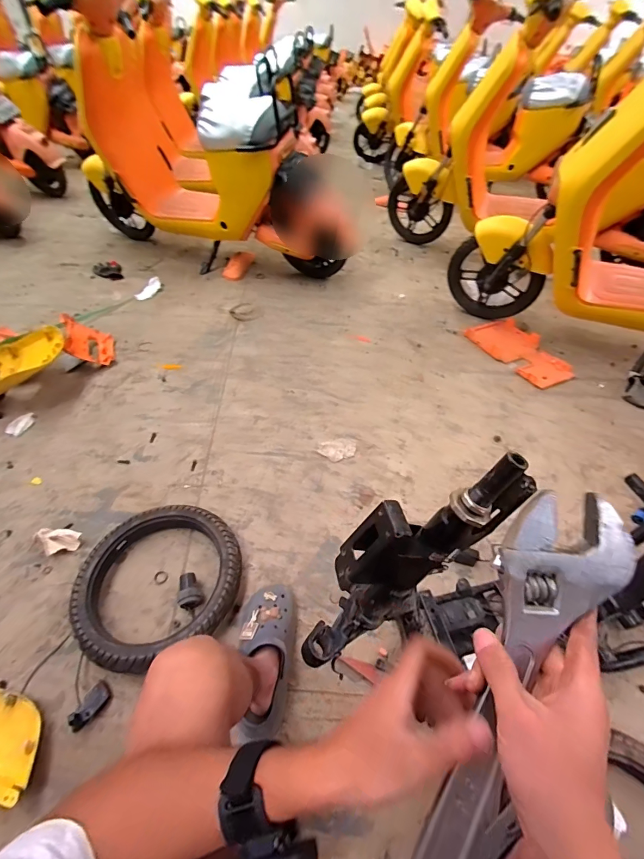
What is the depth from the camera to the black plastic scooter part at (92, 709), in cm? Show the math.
Edge pixels: (109, 686), (70, 728)
Real size across the view ≈ 11.0 cm
Size in pixels = sqrt((109 - 70)^2 + (728 - 686)^2) = 57 px
Focal length ≈ 380 px
Depth = focal length * real size / size in pixels = 380 * 11.0 / 57 = 73.3 cm
